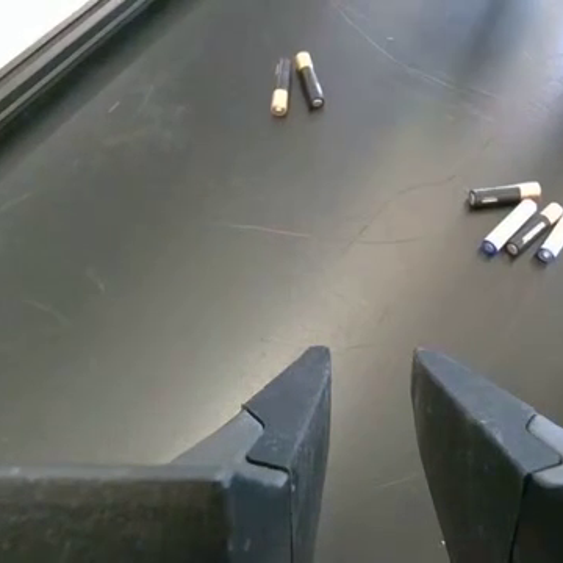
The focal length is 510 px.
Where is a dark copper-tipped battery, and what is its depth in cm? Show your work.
Location: (499, 196)
Edge pixels: (467, 199), (540, 191)
Size in pixels = sqrt((540 - 467)**2 + (199 - 191)**2) = 73 px
Physical size ~ 4.6 cm
Distance = focal length * physical size / size in pixels = 510 * 4.6 / 73 = 32.1 cm
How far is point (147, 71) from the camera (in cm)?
34.9
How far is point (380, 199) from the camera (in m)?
0.312
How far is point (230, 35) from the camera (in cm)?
36.7
